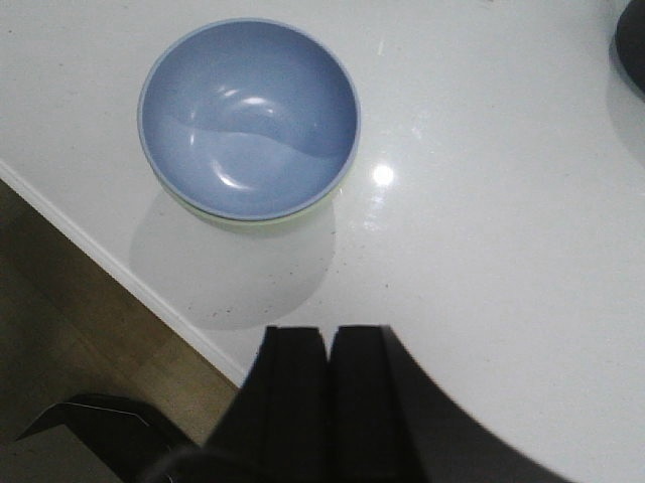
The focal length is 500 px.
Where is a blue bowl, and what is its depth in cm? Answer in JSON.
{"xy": [249, 108], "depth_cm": 36.4}
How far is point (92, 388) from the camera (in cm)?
102.4
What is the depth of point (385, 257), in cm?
35.0
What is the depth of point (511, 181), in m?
0.38
